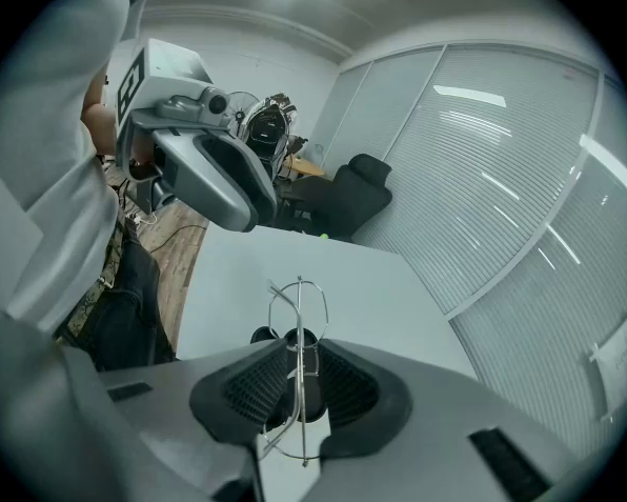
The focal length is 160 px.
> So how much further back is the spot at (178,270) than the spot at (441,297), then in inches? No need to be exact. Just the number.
11
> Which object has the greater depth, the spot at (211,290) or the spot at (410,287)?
spot at (410,287)
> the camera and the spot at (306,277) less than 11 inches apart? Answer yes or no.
no
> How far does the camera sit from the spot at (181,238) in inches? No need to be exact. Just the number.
45
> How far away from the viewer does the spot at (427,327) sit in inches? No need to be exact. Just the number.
19
